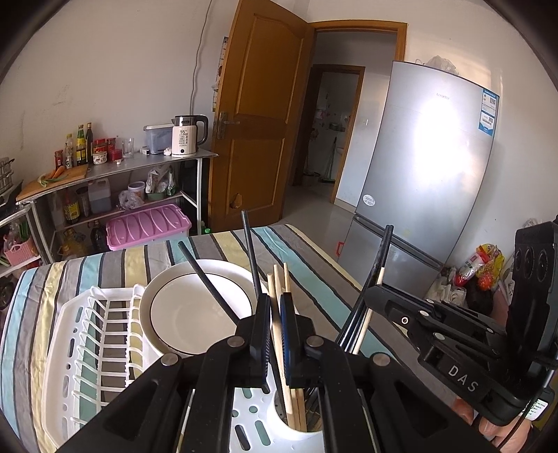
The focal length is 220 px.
The point at (305, 220) and the striped tablecloth at (314, 265): which of them is farther from the lens?
point at (305, 220)
Find the white plate. Give the pixel, then the depth in inches.
(195, 310), 10 inches
